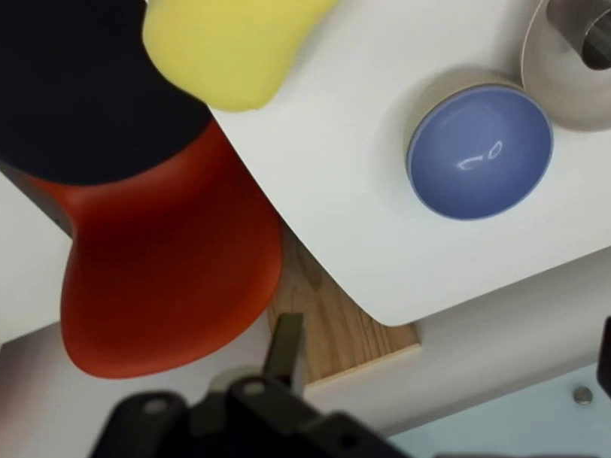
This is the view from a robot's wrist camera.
Can I get the width of the round bowl @ (x=482, y=154)?
A. 5.9 inches
B. 1.2 inches
C. 2.7 inches
A
How far does the camera sit from the orange-red chair @ (x=168, y=286)?
A. 52.6 inches
B. 34.5 inches
B
How far off is the tapered steel cup @ (x=597, y=31) from the white table @ (x=351, y=174)?
A. 22.8 inches
B. 44.6 inches
C. 11.7 inches
C
